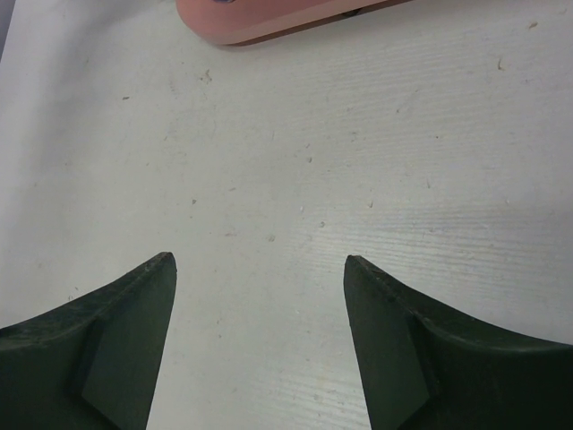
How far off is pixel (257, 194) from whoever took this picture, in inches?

The depth is 13 in.

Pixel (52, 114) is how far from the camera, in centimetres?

Estimated at 53 cm.

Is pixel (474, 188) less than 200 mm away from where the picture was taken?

no

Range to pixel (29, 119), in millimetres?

Looks like 559 mm.

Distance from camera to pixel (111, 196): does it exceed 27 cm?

yes

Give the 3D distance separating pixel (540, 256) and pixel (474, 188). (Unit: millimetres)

They're about 51 mm apart.

